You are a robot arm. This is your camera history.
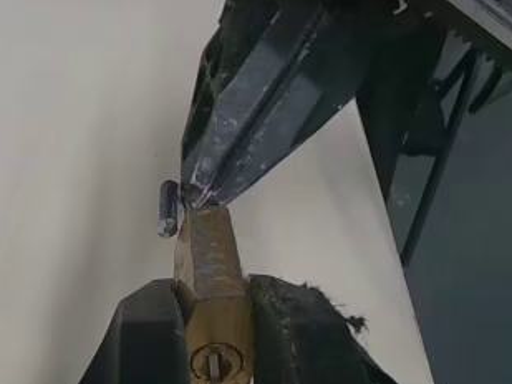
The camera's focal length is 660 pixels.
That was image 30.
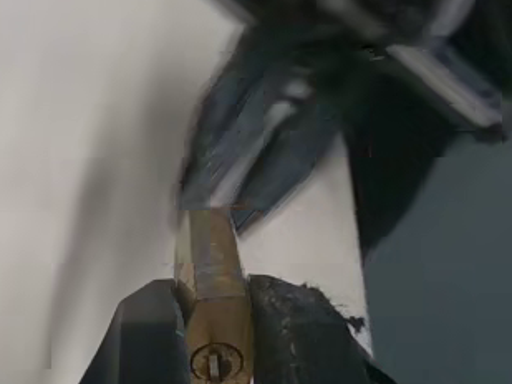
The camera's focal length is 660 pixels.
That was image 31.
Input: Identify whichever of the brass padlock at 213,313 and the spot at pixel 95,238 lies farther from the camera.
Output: spot at pixel 95,238
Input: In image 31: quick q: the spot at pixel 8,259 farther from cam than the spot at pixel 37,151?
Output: No.
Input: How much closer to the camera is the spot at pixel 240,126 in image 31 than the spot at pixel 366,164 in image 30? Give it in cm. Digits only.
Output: 20.6
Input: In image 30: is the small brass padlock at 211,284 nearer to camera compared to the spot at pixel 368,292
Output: Yes.
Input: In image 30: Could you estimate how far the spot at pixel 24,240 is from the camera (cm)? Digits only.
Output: 26.0
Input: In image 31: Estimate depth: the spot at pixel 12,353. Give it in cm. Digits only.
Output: 19.1
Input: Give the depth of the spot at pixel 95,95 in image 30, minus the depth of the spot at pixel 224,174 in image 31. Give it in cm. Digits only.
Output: 19.1
